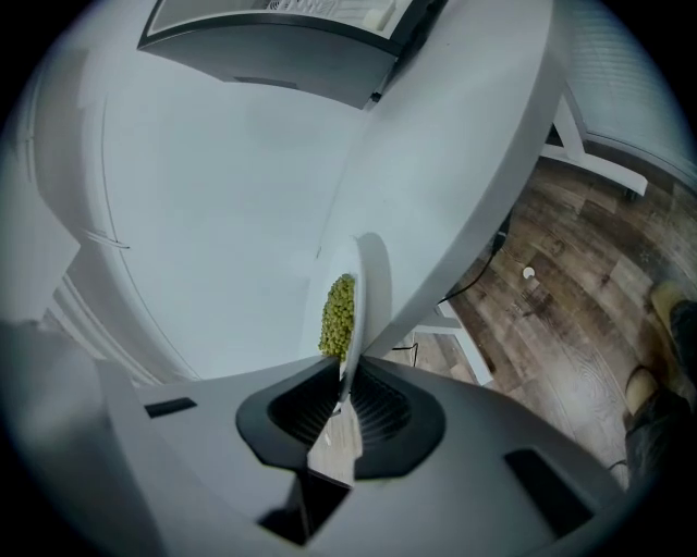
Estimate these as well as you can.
Between pixel (310,229) and pixel (279,294), the object deeper in the scene is pixel (279,294).
From the lens, pixel (314,155) is about 0.48 metres away.
Measured from the camera, pixel (267,393) is 0.06 metres away.
The actual distance between pixel (279,294) and pixel (310,229) is close to 0.44 metres.
Relative to the camera, pixel (445,321) sits at a depth of 0.66 metres.
